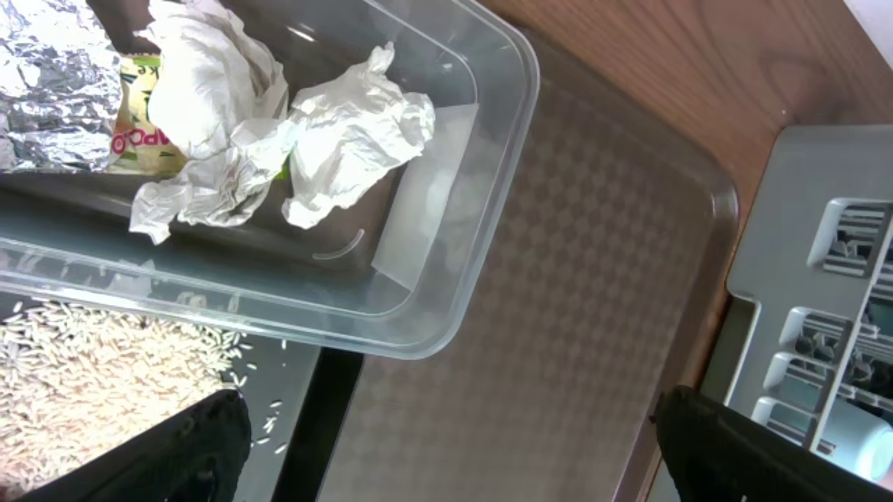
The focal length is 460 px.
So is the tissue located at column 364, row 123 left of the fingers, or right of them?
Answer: left
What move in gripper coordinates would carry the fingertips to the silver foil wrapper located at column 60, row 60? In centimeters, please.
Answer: 14.8 cm to the left, 6.2 cm up, 11.5 cm forward
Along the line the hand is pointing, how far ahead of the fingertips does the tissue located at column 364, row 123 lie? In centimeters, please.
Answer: ~11.8 cm
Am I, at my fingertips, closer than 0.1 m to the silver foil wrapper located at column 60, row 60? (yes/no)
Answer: no
